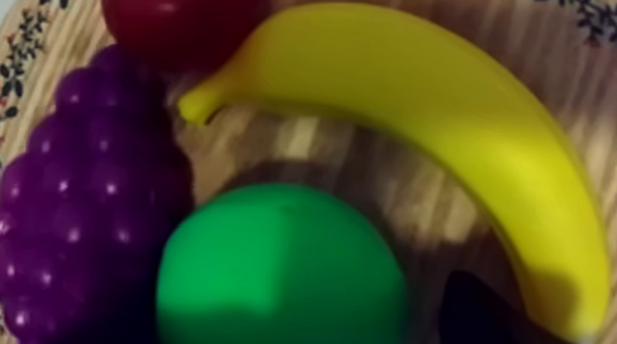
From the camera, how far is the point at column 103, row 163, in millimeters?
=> That's 129 mm.
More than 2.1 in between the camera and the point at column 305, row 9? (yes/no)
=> Yes
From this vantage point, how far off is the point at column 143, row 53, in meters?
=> I'd say 0.129 m.
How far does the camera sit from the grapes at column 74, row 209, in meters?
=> Somewhere near 0.126 m.
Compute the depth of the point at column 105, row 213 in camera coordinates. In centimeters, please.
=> That's 12.7 cm.
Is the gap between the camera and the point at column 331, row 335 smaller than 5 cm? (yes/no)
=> No
